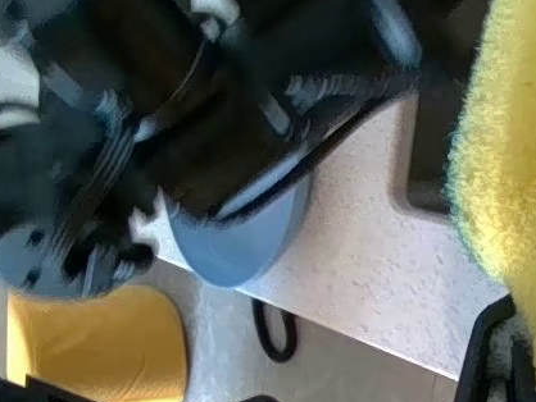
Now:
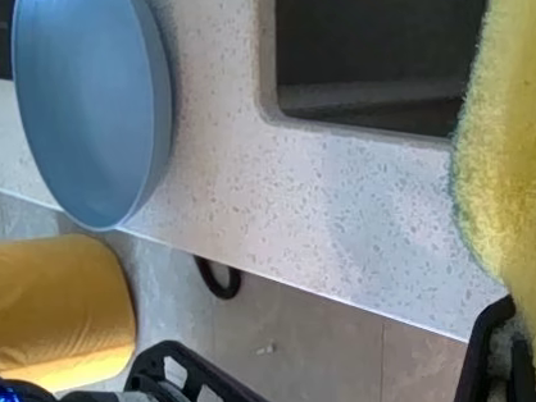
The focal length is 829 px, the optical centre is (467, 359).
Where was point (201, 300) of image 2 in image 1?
[256, 360]
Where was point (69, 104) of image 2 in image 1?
hidden
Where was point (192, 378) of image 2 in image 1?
out of view
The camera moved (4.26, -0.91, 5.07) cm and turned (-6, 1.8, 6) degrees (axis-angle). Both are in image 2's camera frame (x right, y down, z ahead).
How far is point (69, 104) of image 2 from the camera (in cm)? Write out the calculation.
Match in image 1: hidden, so can't triangulate
Estimated depth ≈ 63.0 cm
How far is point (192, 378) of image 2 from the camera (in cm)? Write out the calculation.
Match in image 1: out of view, so can't triangulate
Estimated depth ≈ 65.6 cm
